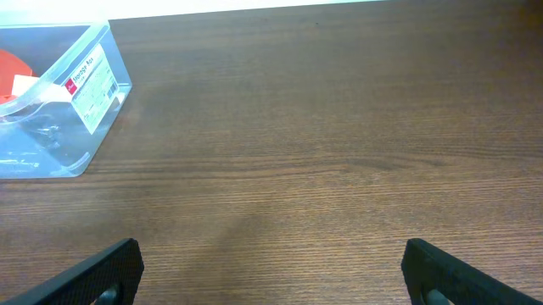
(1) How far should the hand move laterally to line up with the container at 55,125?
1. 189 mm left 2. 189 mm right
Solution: 1. 189 mm left
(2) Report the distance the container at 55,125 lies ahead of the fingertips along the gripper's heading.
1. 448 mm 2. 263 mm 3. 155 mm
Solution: 3. 155 mm
